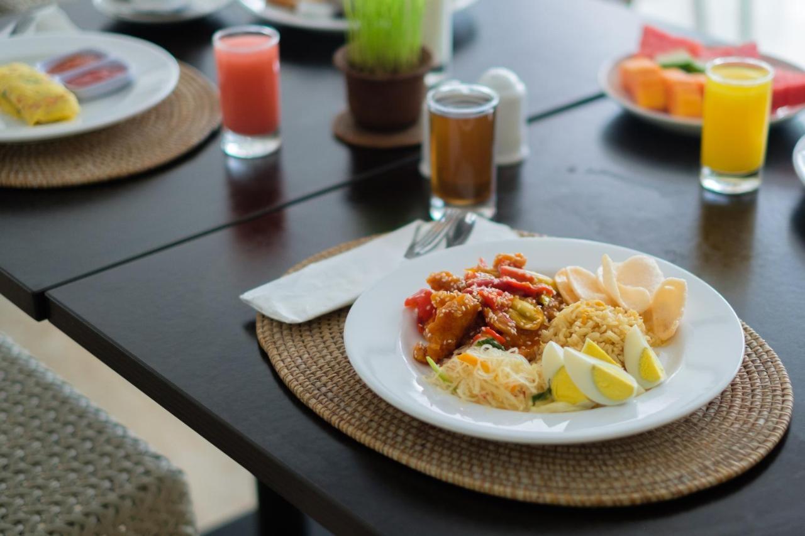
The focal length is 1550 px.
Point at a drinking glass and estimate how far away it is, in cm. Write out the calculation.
Location: (735, 125)
Opposite edges: (729, 192), (741, 59)
Apparent span = √((741 - 729)² + (192 - 59)²) = 134 px
Physical span ≈ 11.3 cm
Distance = focal length × physical span / apparent span = 1550 × 11.3 / 134 = 130.7 cm
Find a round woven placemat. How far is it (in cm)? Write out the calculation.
Location: (555, 464)
Opposite edges: (277, 372), (768, 452)
Apparent span = √((768 - 277)² + (452 - 372)²) = 497 px
Physical span ≈ 31.8 cm
Distance = focal length × physical span / apparent span = 1550 × 31.8 / 497 = 99.2 cm
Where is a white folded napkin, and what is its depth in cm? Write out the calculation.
Location: (347, 275)
Opposite edges: (253, 306), (509, 227)
Apparent span = √((509 - 253)² + (306 - 227)²) = 268 px
Physical span ≈ 20.0 cm
Distance = focal length × physical span / apparent span = 1550 × 20.0 / 268 = 115.7 cm
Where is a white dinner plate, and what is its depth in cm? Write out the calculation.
Location: (434, 406)
Opposite edges: (344, 338), (739, 360)
Apparent span = √((739 - 344)² + (360 - 338)²) = 396 px
Physical span ≈ 26.4 cm
Distance = focal length × physical span / apparent span = 1550 × 26.4 / 396 = 103.3 cm
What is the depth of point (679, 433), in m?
0.997
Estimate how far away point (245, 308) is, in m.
1.152
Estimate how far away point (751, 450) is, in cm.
97.8
